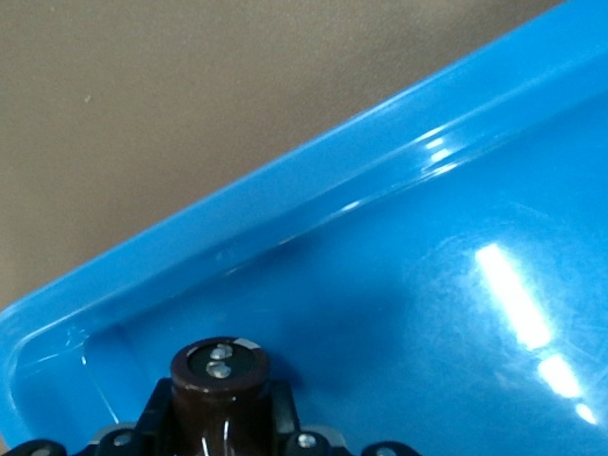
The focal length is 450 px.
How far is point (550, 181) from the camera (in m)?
0.128
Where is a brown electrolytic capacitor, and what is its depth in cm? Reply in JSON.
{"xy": [221, 373], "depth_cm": 13.4}
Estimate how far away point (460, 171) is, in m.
0.134
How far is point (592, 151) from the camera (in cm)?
12.4
